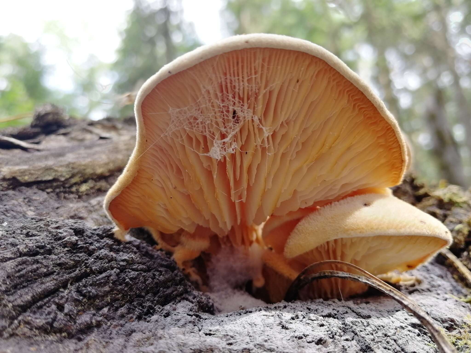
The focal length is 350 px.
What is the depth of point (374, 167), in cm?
9.3
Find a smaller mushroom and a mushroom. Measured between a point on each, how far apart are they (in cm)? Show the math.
Smaller mushroom: pixel (352, 243), depth ≈ 8.7 cm
Mushroom: pixel (250, 144), depth ≈ 8.1 cm
Gap across the image ≈ 3.5 cm
Depth gap = 8.7 - 8.1 = 0.6 cm
Straight-line distance = √(gap across the image² + depth gap²) = √(3.5² + 0.6²) = 3.6 cm
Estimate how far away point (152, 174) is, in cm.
8.6
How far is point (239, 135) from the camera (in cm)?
7.8
